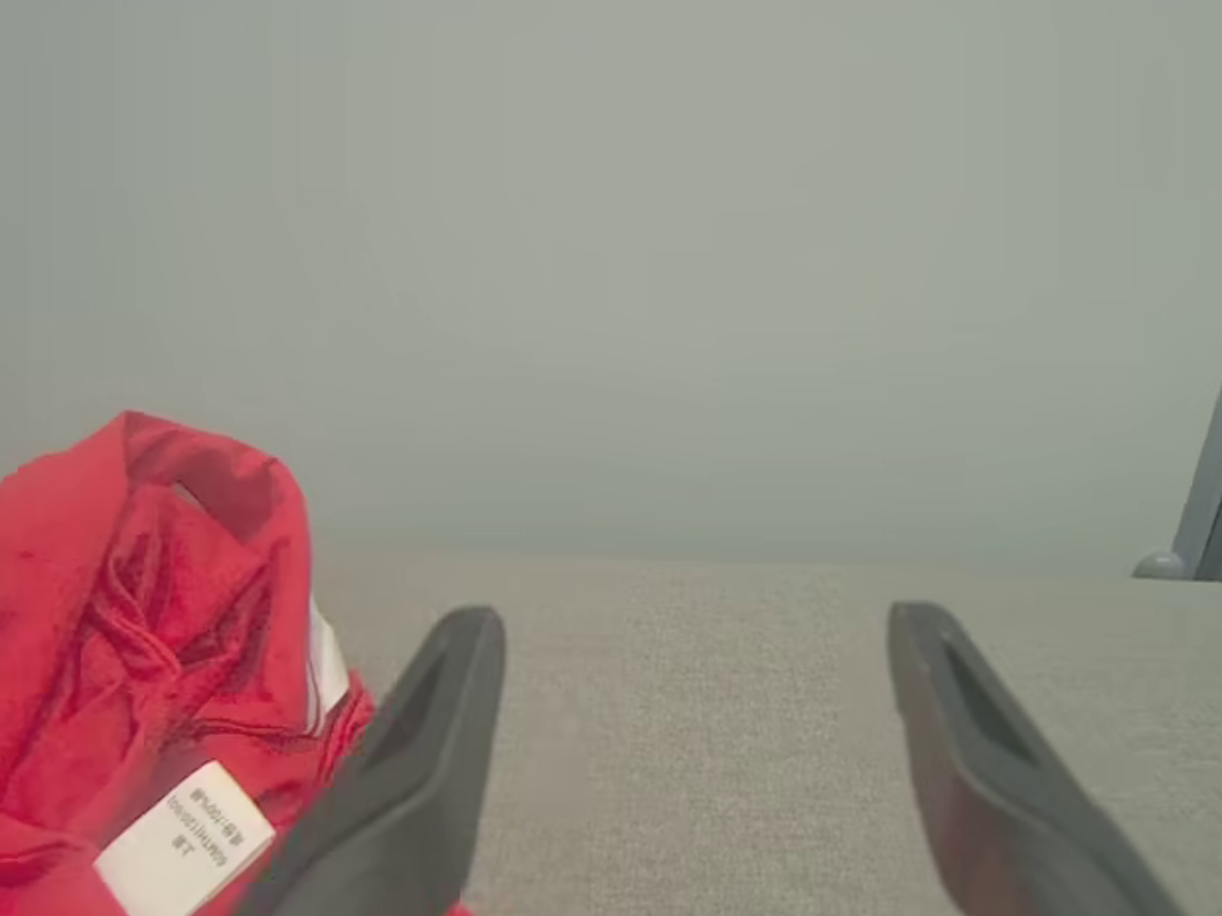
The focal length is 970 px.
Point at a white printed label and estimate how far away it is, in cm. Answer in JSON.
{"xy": [200, 832], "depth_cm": 20.1}
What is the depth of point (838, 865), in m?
0.300
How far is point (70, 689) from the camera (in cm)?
25.3
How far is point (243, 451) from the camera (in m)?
0.317
